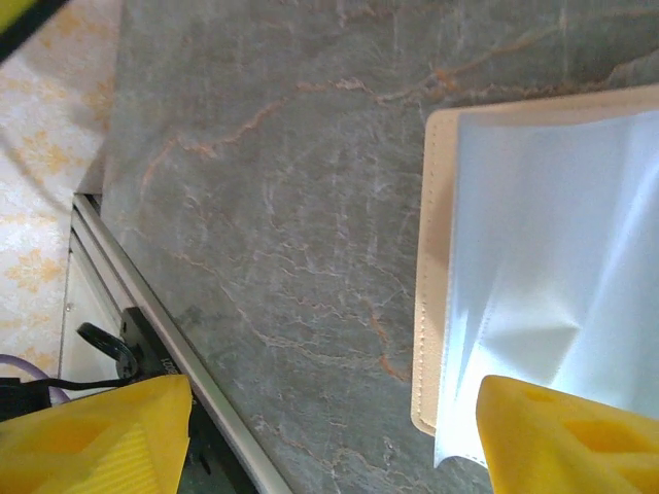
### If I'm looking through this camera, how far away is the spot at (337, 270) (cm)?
16.8 cm

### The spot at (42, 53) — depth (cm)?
39.0 cm

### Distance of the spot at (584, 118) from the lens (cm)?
9.9 cm

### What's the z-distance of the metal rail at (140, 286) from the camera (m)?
0.336 m

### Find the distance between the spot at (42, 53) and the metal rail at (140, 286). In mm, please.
260 mm

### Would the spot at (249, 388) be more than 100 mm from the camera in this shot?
yes

